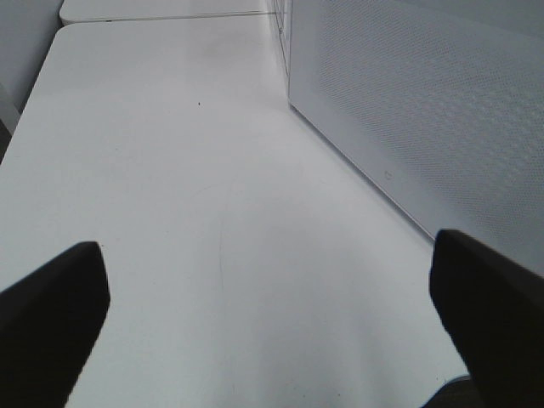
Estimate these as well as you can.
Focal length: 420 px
Measured in 3D, the distance from the point at column 65, row 162 to the point at column 20, row 220 is 8.3 cm.
The point at column 464, row 136 is at a depth of 31.2 cm.
Going straight from the point at column 237, row 210 to the point at column 45, row 302 covers 34.1 cm.
